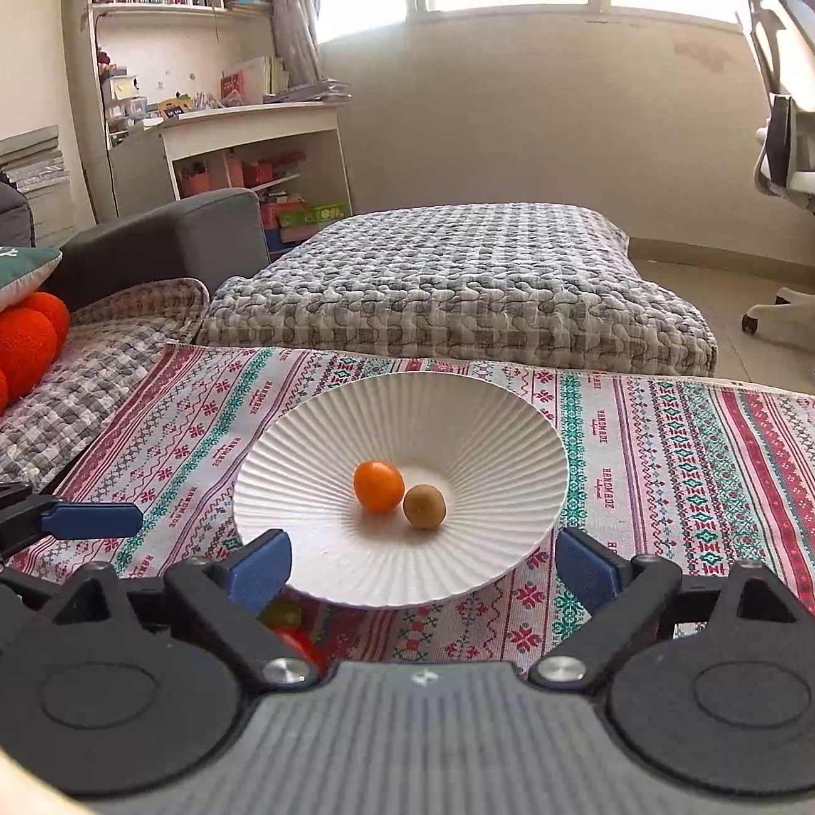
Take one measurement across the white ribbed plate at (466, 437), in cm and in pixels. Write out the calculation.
Physical size ≈ 20.3 cm
Opposite edges: (234, 517), (566, 462)
Size in pixels = √((566 - 234)² + (517 - 462)²) = 337 px
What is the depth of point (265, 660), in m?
0.055
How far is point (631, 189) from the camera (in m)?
1.542
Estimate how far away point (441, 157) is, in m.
1.673
